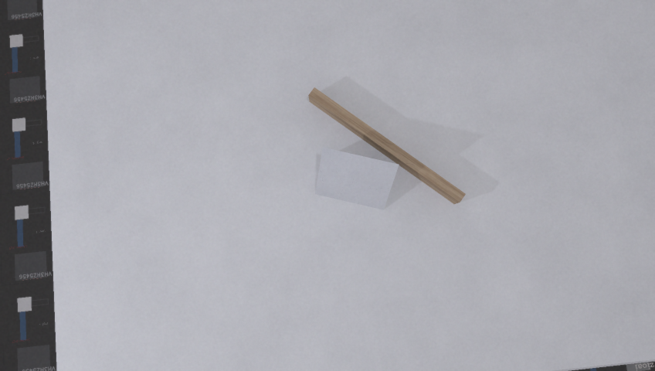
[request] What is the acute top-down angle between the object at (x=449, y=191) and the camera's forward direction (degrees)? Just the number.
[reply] 50
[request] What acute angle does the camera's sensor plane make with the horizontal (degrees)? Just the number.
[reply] 7
